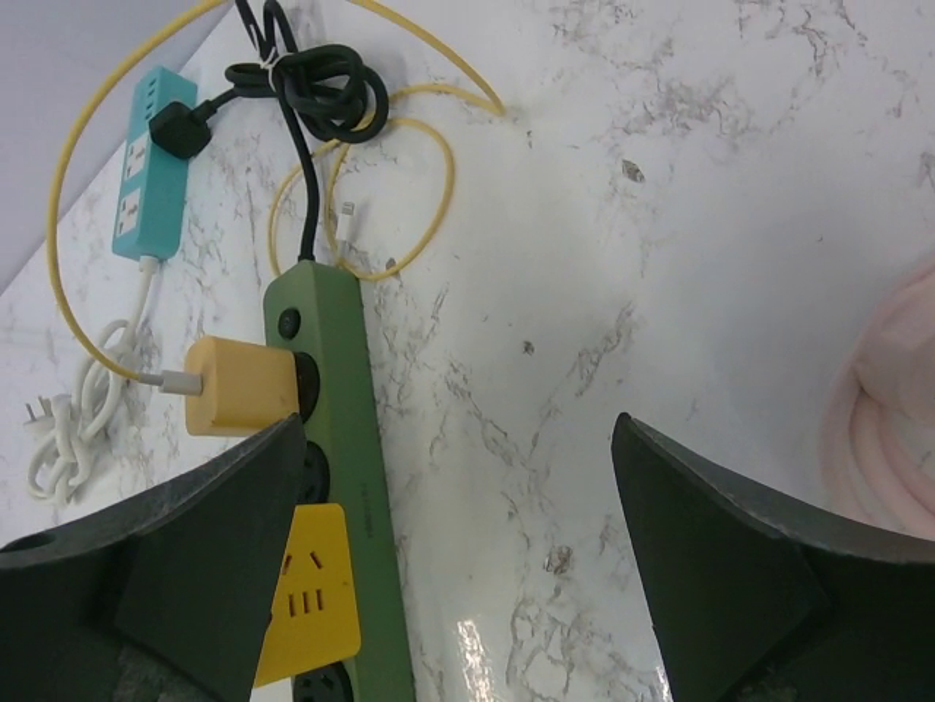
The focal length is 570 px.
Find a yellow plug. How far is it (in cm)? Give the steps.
Position in the image: (249, 379)
Endpoints: (202, 386), (297, 386)
Apparent size = 297 − 202 = 95 px
True size ≈ 4.2 cm
Distance = focal length × true size ÷ apparent size = 570 × 4.2 ÷ 95 = 25.2 cm
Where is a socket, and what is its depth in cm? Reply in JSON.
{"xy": [151, 205], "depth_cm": 43.6}
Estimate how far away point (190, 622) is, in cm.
8.8
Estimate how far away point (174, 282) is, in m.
0.44
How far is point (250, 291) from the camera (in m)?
0.37
